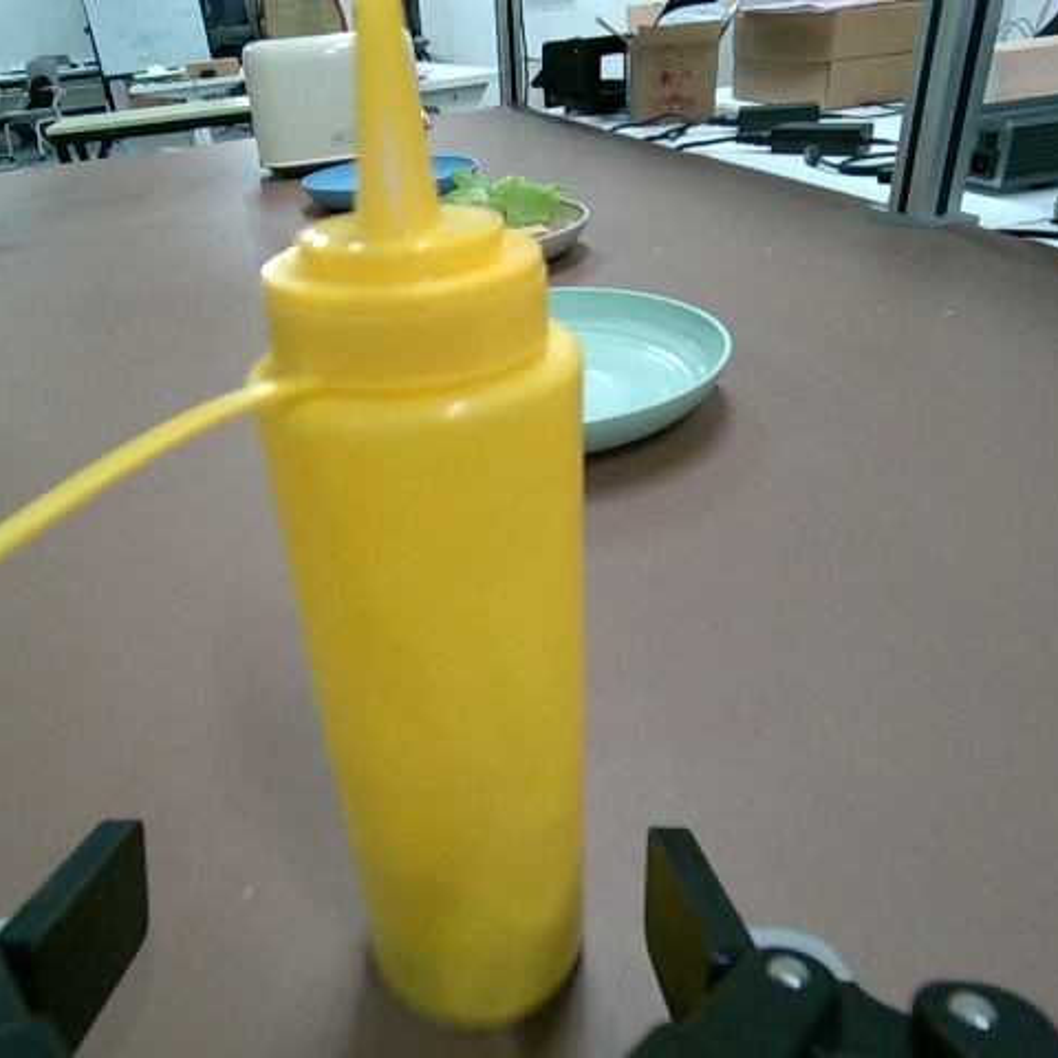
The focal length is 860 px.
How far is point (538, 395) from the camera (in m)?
0.12
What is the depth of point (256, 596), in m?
0.32
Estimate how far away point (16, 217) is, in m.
1.10
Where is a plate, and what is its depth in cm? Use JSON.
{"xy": [657, 351], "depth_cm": 46.2}
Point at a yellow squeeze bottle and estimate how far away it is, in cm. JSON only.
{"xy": [426, 463], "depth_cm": 11.7}
